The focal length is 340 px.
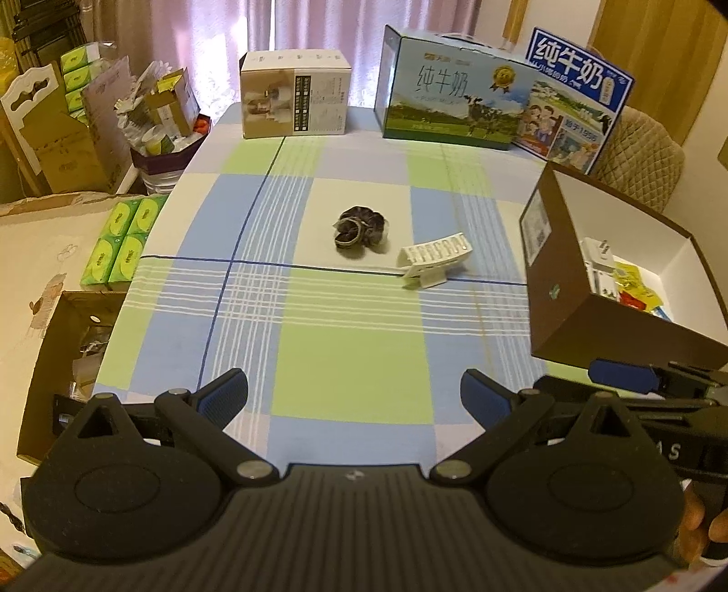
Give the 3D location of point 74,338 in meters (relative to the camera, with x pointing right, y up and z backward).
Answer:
(-0.566, -0.098, -0.508)

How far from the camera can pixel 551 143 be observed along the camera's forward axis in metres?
0.600

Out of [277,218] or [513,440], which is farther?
[277,218]

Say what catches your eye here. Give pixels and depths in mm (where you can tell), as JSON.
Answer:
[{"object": "white box", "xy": [296, 98], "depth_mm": 499}, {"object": "white plastic clip", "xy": [432, 265], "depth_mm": 366}, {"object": "dark scrunchie", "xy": [359, 230], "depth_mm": 374}, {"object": "padded chair", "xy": [645, 154]}, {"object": "brown box", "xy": [552, 291], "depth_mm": 330}]

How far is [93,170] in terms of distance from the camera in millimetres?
801

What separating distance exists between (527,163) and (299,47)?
3.760 ft

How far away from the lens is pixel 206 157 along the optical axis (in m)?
0.504

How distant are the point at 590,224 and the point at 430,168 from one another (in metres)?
0.289

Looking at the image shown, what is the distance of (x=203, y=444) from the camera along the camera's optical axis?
66mm

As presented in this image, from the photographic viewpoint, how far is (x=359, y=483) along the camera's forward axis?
0.057m

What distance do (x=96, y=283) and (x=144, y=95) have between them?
0.664m

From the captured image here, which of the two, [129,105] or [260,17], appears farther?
[260,17]

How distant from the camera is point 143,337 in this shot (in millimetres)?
310

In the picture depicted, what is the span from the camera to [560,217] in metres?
0.338

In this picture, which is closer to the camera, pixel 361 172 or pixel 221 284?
pixel 221 284

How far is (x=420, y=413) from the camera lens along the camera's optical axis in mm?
299

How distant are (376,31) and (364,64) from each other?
17.5 centimetres

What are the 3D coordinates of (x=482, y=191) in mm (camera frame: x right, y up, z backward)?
(213, 165, -522)
